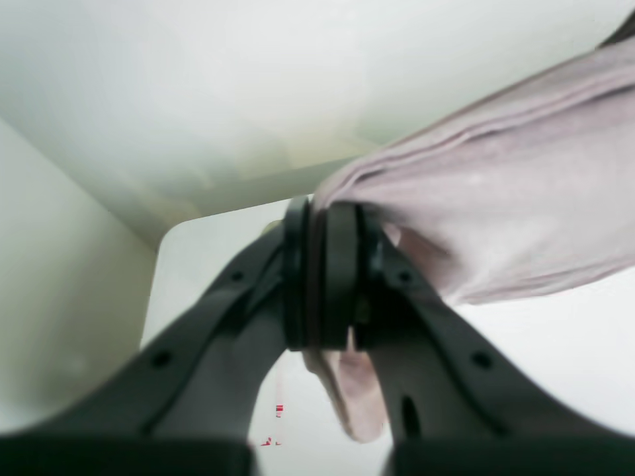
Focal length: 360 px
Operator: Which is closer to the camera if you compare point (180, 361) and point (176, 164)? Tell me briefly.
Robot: The nearer to the camera, of point (180, 361) and point (176, 164), is point (180, 361).
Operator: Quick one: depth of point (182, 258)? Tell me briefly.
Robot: The z-distance from the camera to point (182, 258) is 63.3 centimetres.
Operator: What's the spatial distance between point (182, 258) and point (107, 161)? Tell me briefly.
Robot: As the crow flies, point (182, 258) to point (107, 161) is 24.0 centimetres.
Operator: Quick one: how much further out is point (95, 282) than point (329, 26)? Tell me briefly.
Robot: The front-to-back separation from point (329, 26) back to point (95, 282) is 19.3 centimetres.
